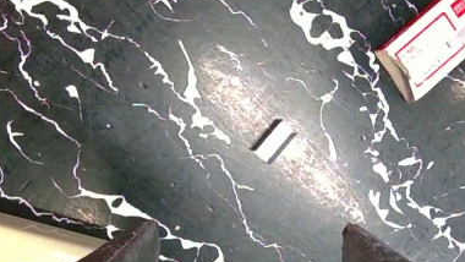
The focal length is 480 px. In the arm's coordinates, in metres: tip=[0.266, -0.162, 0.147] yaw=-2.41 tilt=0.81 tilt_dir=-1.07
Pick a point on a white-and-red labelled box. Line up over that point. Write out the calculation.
White-and-red labelled box: at (449, 28)
Where the gripper would land: (195, 186)
Gap right in the image ≈ 0.156 m
Gap up in the image ≈ 0.098 m
Image right, in the arm's axes = (cos(yaw), sin(yaw)) = (cos(-2.41), sin(-2.41)) = (-0.744, -0.668)
Image up, in the arm's axes = (-sin(yaw), cos(yaw)) = (0.668, -0.744)
Move = gap right * image right + gap up * image up = 0.156 * (-0.744, -0.668) + 0.098 * (0.668, -0.744) = (-0.051, -0.177) m
Goal = tip + move = (0.266, -0.162) + (-0.051, -0.177) = (0.215, -0.339) m
Distance to move = sqrt((-0.051)^2 + (-0.177)^2) = 0.184 m
Lined up before the move (within 0.02 m)? 0.184 >= 0.02, so no
